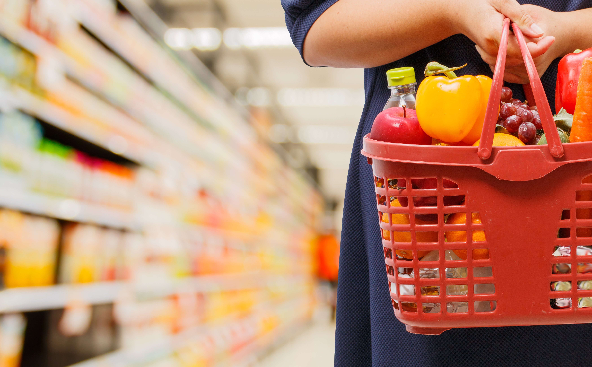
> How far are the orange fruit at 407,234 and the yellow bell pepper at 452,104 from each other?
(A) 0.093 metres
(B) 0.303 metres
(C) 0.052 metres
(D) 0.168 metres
D
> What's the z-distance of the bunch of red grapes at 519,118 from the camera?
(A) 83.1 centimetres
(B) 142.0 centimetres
A
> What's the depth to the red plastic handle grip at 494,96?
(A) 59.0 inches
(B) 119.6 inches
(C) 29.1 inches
C
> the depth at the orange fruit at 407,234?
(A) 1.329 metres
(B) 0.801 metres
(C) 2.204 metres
B
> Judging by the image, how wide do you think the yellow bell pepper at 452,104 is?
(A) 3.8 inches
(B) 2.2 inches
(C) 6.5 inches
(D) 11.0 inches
A
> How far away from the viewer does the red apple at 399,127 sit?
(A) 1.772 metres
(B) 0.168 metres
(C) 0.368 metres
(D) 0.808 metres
D
